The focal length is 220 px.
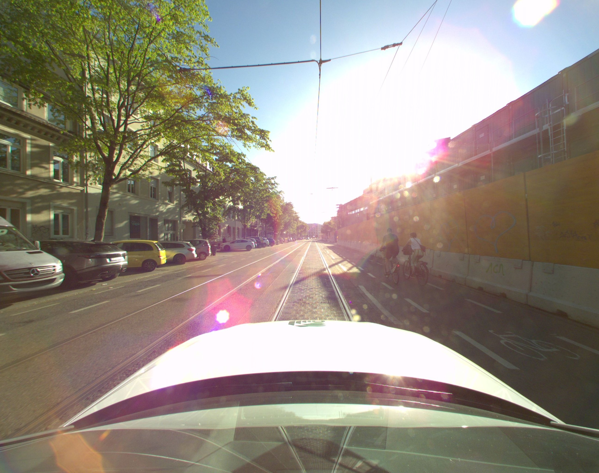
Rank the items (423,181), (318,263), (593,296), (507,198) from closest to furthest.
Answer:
(593,296) < (507,198) < (318,263) < (423,181)

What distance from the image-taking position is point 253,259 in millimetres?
16599

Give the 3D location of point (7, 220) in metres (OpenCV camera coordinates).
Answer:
(-8.77, -0.42, 6.64)

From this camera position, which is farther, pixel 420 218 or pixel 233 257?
pixel 233 257

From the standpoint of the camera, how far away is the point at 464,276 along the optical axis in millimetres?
7187

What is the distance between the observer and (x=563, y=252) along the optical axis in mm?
4428

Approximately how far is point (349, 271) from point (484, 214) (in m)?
5.17

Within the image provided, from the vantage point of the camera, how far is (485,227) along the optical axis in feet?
21.1

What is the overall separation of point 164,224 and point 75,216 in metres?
8.40

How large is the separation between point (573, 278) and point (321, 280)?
228 inches

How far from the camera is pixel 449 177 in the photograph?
57.4 ft

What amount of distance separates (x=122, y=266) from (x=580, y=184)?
43.5 ft

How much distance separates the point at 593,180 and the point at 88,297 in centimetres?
1201

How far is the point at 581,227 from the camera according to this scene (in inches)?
162

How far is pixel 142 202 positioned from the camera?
18846 mm

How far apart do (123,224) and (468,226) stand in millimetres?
21240

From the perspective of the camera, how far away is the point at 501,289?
5.74m

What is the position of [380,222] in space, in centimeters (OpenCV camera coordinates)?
(555, -90, 1609)

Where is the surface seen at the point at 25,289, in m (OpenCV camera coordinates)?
(-6.84, 1.33, 5.52)

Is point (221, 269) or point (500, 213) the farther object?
point (221, 269)

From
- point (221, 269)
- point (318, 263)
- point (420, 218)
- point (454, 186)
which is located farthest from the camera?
point (454, 186)

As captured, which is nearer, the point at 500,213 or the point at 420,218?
the point at 500,213

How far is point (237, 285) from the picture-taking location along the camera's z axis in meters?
7.16
